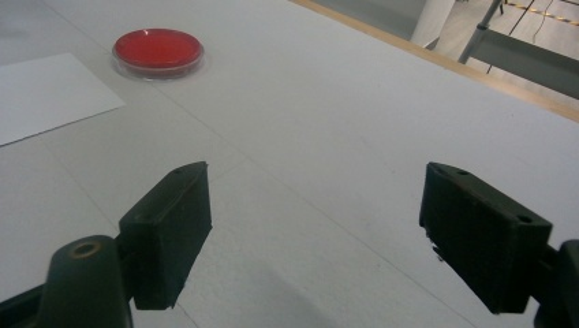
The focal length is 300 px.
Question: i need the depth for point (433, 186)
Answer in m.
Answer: Estimated at 0.093 m.

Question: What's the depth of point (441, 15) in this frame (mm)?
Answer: Maybe 1791 mm.

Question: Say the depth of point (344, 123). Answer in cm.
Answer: Close to 25.7 cm.

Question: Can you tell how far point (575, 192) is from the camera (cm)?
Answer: 23.6 cm from the camera.

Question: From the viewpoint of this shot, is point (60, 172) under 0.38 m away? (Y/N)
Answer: Y

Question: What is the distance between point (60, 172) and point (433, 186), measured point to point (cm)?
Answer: About 20.3 cm apart.

